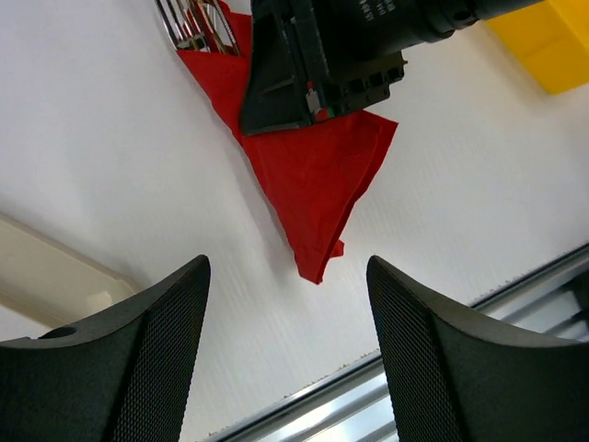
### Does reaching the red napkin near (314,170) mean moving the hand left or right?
Right

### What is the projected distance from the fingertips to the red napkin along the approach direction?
0.079 meters

